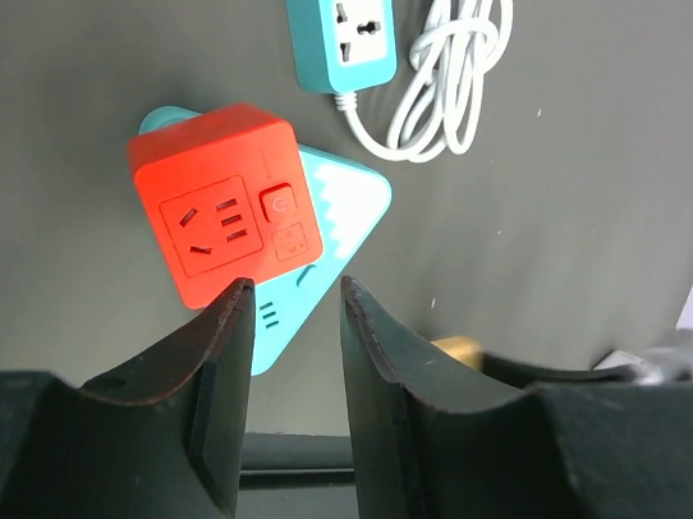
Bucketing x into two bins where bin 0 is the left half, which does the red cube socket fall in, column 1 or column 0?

Column 0

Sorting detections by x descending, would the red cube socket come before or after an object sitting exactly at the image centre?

After

